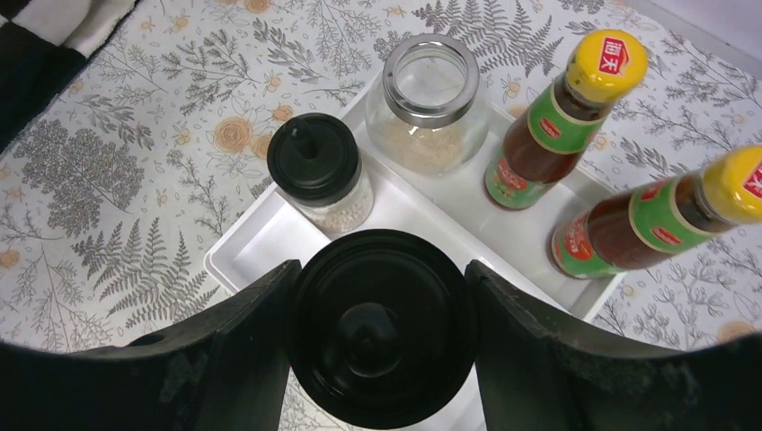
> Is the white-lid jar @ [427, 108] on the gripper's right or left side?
right
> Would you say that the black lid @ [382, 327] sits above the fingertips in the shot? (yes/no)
no
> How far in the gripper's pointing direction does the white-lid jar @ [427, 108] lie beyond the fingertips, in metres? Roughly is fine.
0.15
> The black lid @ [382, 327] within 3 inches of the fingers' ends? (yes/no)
yes
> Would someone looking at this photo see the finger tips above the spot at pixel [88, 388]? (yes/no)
yes
